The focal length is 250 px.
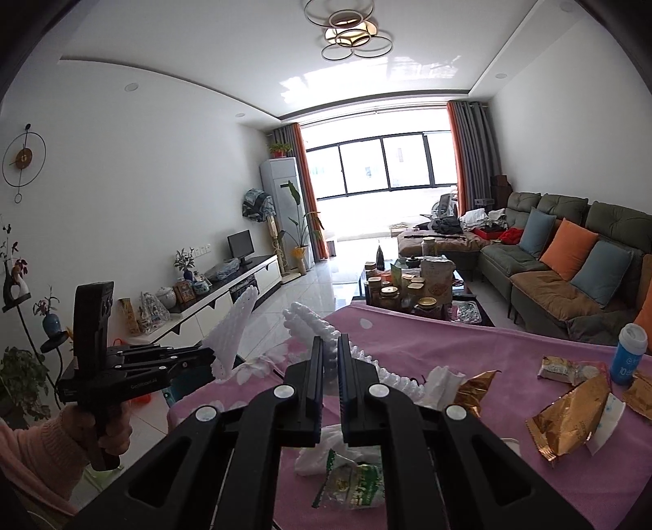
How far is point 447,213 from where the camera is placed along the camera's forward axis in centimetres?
315.3

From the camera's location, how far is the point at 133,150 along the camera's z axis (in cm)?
142.0

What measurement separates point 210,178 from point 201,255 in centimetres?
89.5

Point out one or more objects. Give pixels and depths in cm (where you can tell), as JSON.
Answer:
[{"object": "green sofa", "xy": [503, 261], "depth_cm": 154.3}, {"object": "blue-and-white cup", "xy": [630, 355]}]

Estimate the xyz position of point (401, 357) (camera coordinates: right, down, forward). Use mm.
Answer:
(109, 113, 354)

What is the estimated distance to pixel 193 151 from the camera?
211.9cm

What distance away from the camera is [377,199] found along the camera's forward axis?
480.6 cm

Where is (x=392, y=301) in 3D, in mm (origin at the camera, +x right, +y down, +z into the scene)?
(302, 91, 1151)

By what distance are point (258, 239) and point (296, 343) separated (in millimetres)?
3057

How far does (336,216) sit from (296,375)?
5.13 metres

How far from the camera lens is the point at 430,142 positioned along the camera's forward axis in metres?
4.05

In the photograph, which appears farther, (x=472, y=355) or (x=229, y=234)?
(x=229, y=234)

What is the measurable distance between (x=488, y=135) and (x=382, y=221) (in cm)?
271.3

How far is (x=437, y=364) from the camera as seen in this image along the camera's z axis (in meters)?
0.33

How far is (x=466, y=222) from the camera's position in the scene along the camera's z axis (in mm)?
2603

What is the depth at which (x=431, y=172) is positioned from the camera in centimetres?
431.4

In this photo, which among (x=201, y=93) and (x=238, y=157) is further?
(x=238, y=157)

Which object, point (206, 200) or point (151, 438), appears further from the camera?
point (206, 200)
